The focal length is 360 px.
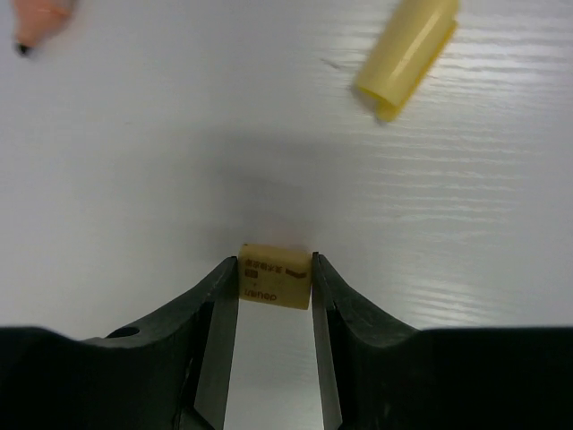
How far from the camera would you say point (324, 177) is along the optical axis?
155 mm

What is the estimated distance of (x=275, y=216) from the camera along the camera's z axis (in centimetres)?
16.3

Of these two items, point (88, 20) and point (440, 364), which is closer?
point (440, 364)

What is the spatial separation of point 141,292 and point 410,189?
14.2cm

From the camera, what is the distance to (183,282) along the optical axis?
0.179 meters

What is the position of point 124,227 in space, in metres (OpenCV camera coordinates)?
(-0.082, 0.005, 0.175)

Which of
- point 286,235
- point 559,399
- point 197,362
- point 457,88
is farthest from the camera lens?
point 286,235

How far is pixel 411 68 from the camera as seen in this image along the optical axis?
0.406 feet

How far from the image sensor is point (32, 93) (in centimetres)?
16.4

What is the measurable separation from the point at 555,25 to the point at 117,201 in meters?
0.197

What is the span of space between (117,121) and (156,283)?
81mm

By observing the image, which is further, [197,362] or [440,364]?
[197,362]

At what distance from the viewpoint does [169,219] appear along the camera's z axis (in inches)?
6.73

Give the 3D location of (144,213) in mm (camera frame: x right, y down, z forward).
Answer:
(-70, -2, 172)

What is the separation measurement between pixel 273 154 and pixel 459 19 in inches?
3.50

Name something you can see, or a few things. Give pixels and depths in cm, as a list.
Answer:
- small yellow eraser (276, 278): 14.3 cm

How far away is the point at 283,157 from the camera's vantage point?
0.155 metres

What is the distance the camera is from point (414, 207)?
153 millimetres
